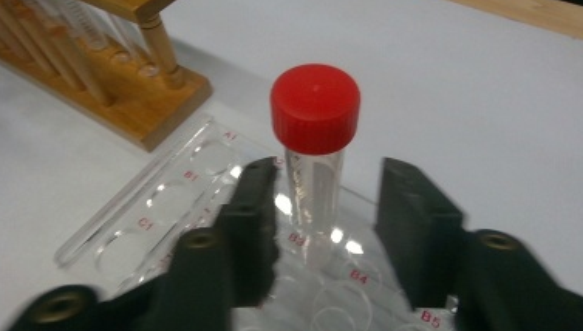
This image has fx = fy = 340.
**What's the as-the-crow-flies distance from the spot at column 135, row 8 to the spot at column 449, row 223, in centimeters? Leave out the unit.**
17.9

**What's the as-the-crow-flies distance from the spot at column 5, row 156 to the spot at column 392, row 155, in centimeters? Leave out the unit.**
26.1

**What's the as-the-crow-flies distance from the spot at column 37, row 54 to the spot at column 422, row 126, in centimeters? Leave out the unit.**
27.3

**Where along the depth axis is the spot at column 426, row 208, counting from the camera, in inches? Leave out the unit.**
2.9

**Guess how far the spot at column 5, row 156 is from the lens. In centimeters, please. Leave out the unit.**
22.9

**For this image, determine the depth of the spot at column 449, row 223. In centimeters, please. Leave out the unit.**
7.1

